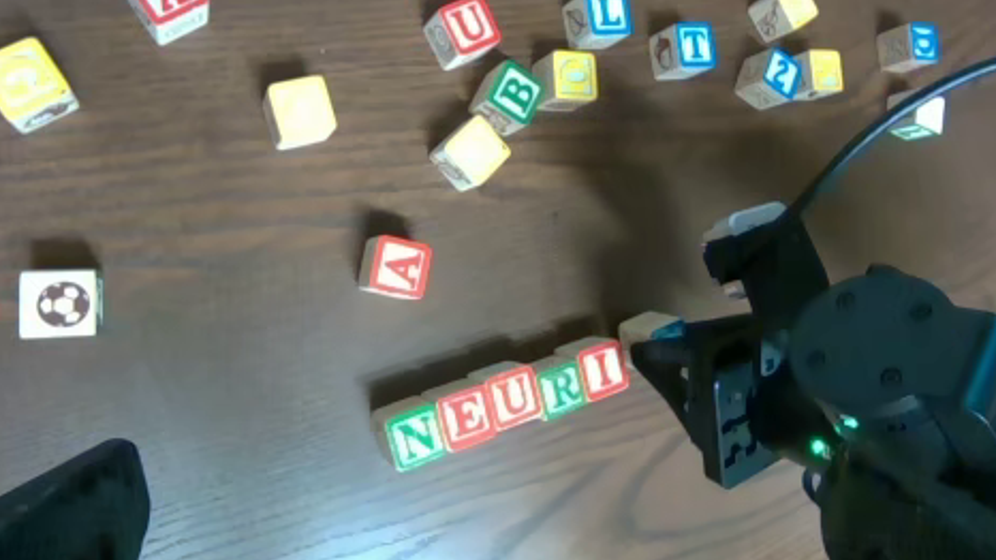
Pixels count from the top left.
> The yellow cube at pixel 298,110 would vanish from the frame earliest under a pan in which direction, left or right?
right
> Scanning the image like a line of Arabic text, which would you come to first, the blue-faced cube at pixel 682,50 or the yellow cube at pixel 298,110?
the blue-faced cube
